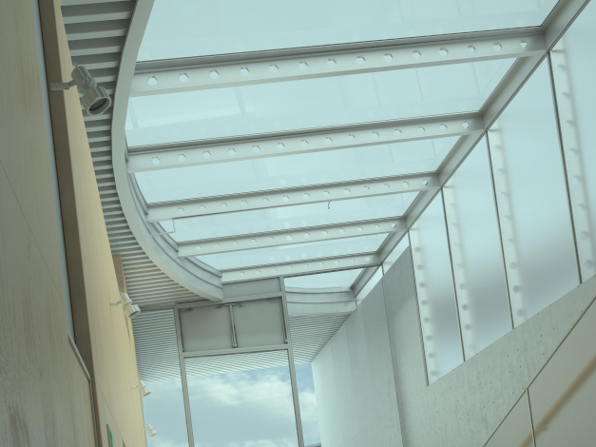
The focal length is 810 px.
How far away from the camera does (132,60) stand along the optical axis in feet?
24.9

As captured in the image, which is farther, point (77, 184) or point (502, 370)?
point (502, 370)

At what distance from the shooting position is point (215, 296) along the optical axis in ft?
48.6

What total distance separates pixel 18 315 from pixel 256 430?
42.7ft

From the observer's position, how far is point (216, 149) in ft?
34.4

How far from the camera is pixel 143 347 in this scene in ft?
47.8

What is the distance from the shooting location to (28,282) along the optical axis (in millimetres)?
1961

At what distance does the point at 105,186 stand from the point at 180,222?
2.81 metres

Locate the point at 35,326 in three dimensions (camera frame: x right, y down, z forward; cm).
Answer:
(-63, 24, 197)

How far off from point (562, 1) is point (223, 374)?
8.19 m

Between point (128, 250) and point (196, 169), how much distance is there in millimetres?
1735

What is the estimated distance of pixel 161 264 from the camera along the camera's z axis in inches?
496

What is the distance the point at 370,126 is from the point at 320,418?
5.84 metres

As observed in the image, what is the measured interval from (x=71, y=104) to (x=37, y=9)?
0.57 m

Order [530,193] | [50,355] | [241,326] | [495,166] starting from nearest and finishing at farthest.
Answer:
[50,355]
[530,193]
[495,166]
[241,326]

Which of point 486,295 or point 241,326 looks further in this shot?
point 241,326

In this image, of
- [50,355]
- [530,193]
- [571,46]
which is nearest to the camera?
[50,355]

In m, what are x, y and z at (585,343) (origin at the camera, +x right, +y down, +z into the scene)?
(1.94, 0.78, 5.51)

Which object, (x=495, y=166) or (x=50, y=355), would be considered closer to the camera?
(x=50, y=355)

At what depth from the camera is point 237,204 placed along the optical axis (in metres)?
12.1

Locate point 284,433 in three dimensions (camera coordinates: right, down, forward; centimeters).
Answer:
(-25, 365, 1435)

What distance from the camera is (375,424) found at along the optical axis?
48.1 ft

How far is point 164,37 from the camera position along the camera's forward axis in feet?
27.5
